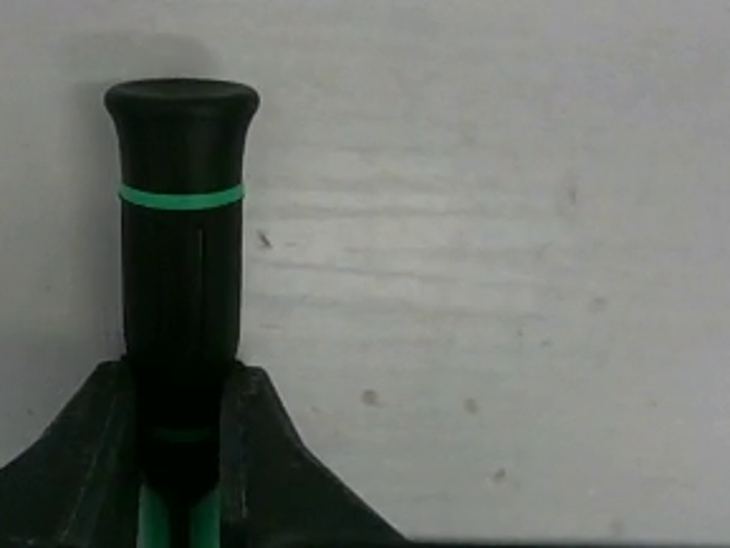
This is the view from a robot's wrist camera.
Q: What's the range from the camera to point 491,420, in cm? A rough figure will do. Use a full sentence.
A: Point 491,420 lies at roughly 17 cm from the camera.
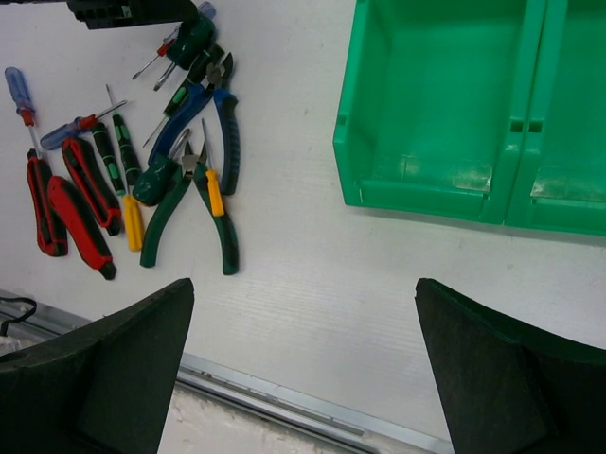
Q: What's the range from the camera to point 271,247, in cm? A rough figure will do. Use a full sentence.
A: Point 271,247 lies at roughly 36 cm from the camera.
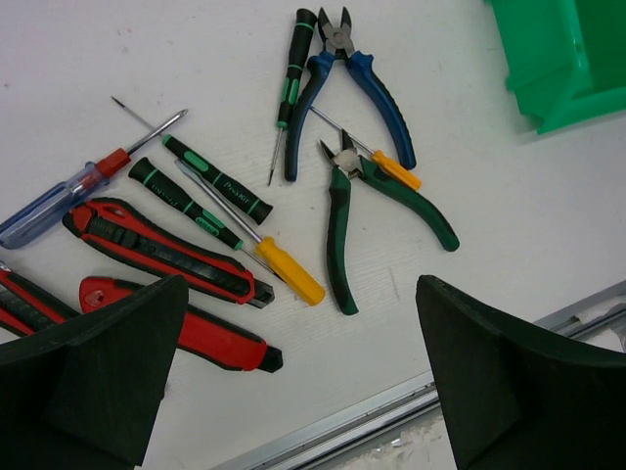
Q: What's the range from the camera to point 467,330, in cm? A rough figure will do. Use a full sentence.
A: Point 467,330 lies at roughly 10 cm from the camera.
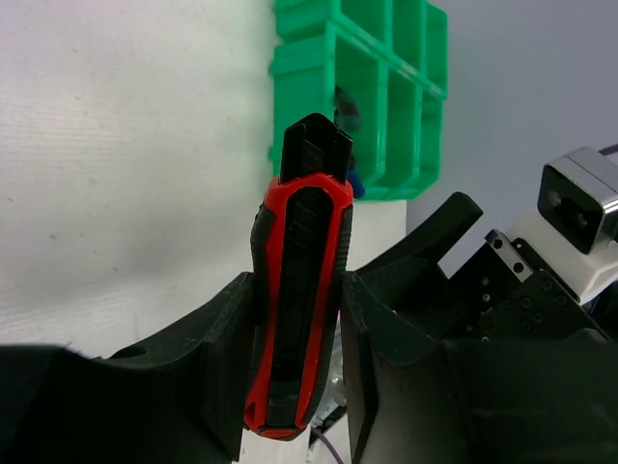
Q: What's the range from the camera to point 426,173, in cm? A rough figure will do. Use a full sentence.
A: Point 426,173 lies at roughly 66 cm from the camera.
